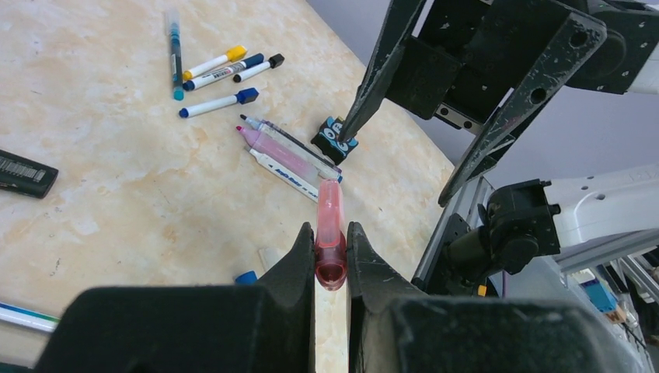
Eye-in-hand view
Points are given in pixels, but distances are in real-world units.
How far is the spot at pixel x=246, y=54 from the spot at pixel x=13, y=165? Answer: About 30.4 cm, straight-line.
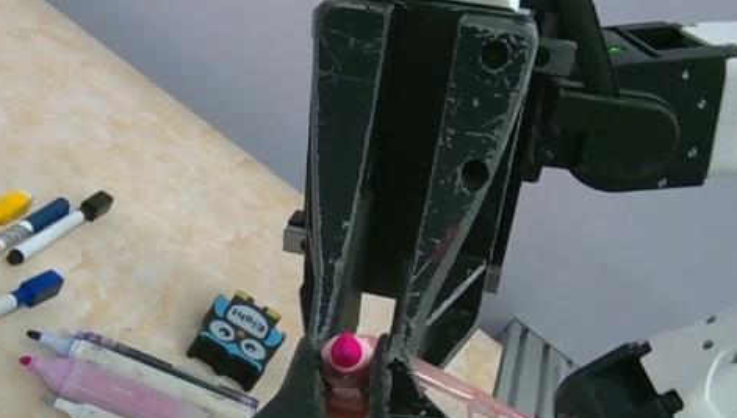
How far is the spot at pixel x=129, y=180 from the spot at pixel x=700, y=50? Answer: About 42.0 cm, straight-line.
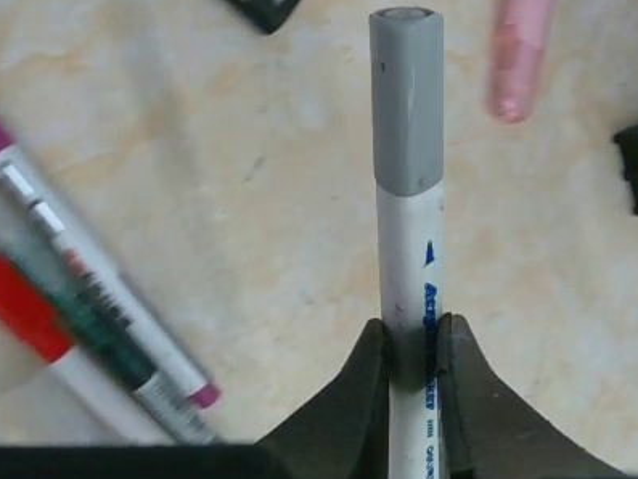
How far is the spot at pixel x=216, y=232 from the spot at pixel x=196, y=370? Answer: About 4.8 cm, straight-line.
